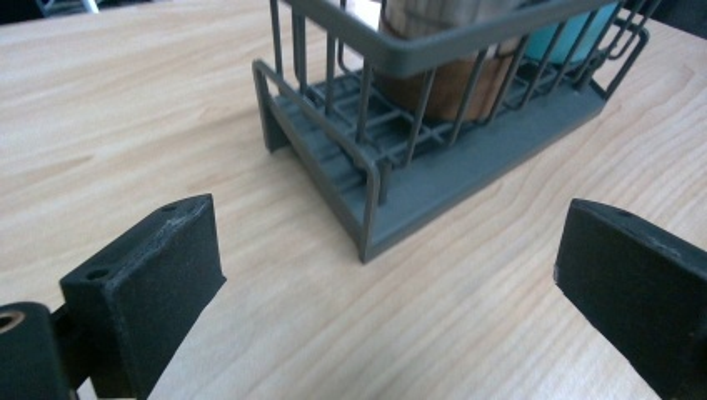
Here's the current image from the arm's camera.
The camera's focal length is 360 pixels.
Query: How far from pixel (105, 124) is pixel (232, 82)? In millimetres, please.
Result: 86 mm
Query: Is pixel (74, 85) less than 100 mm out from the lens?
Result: nope
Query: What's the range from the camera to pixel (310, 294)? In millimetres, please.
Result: 160 mm
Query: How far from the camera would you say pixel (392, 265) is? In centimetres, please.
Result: 17.2 cm
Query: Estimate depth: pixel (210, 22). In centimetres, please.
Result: 32.3 cm
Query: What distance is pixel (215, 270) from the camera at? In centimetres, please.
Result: 9.1 cm
